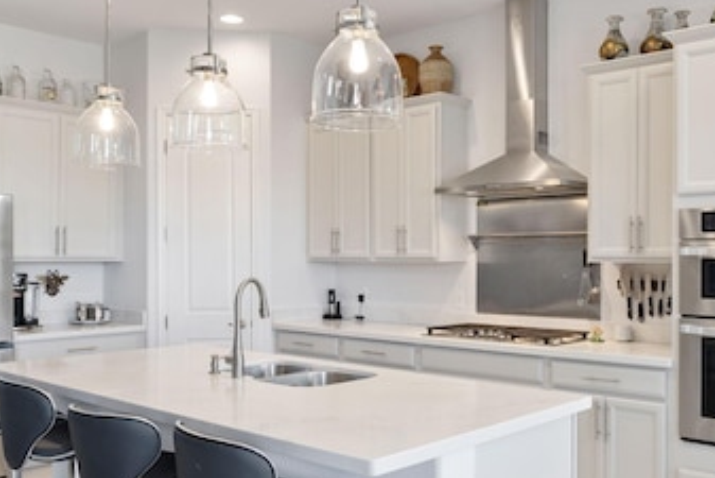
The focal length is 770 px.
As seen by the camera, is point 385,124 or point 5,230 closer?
point 385,124

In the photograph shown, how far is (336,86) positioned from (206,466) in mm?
1211

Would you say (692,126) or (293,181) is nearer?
(692,126)

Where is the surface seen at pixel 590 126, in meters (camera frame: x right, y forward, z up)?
(1.27, 4.13, 0.61)

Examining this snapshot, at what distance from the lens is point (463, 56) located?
16.9 feet

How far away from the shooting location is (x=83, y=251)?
5520 millimetres

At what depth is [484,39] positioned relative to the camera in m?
5.06

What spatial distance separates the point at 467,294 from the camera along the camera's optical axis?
5105mm

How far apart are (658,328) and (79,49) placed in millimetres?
4474

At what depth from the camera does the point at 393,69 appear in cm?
249

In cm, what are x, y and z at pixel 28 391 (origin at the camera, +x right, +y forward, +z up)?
(-113, 273, -53)

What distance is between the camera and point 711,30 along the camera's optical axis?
11.4 feet

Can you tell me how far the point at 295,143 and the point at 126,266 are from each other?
151cm

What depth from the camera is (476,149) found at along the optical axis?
5.11 metres

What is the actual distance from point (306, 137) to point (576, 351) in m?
2.80

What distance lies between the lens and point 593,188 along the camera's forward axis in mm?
4139

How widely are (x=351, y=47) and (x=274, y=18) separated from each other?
2.93 m

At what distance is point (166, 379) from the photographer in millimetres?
3005

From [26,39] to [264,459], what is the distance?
4.69 m

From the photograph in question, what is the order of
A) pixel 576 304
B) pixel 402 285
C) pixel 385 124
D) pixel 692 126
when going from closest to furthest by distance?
pixel 385 124
pixel 692 126
pixel 576 304
pixel 402 285

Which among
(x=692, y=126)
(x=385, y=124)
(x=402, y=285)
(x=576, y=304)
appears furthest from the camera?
(x=402, y=285)

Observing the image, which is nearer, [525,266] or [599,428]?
[599,428]

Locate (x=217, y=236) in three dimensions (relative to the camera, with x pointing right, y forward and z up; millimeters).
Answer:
(-969, 5497, 11)
